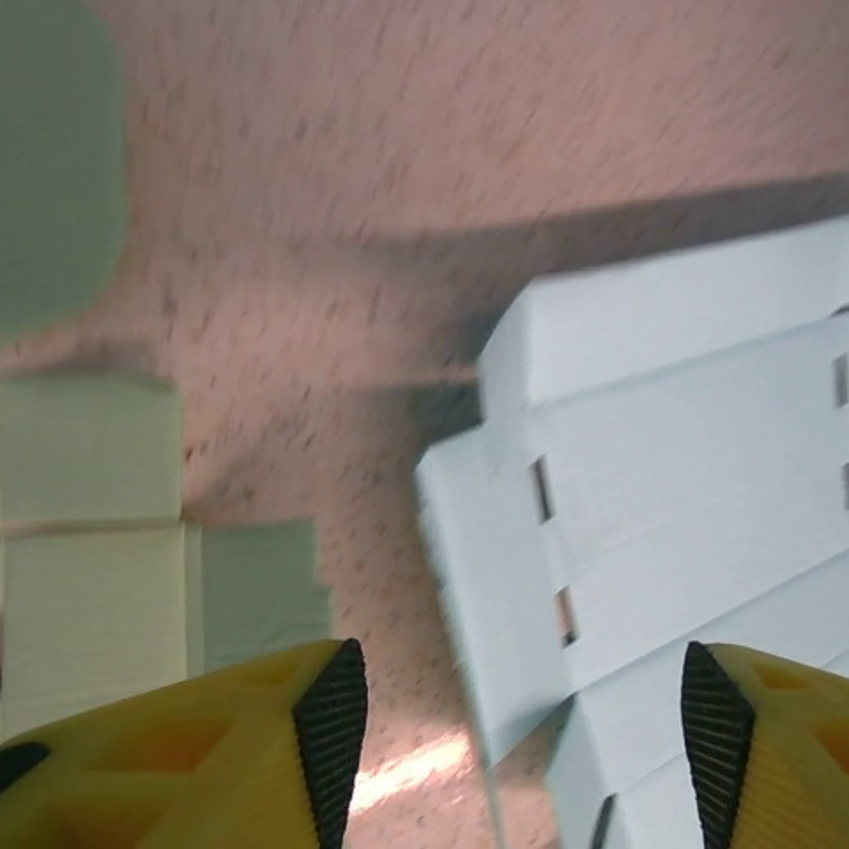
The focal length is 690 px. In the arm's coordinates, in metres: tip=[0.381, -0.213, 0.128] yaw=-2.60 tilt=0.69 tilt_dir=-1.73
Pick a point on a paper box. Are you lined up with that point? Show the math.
Paper box: at (727, 462)
Spot straight below the gripper: (333, 554)
Offset right in the picture: about 0.150 m
Offset up in the picture: about 0.026 m
Picture right, in the arm's axes = (cos(yaw), sin(yaw)) = (cos(-2.60), sin(-2.60)) = (-0.857, -0.516)
Picture up, in the arm's axes = (-sin(yaw), cos(yaw)) = (0.516, -0.857)
Move = offset right * picture right + offset up * picture up = 0.150 * (-0.857, -0.516) + 0.026 * (0.516, -0.857) = (-0.115, -0.100) m
Goal = tip + move = (0.381, -0.213) + (-0.115, -0.100) = (0.266, -0.313) m
Distance to move = sqrt((-0.115)^2 + (-0.100)^2) = 0.152 m
Lined up (within 0.02 m)? 0.152 >= 0.02, so no
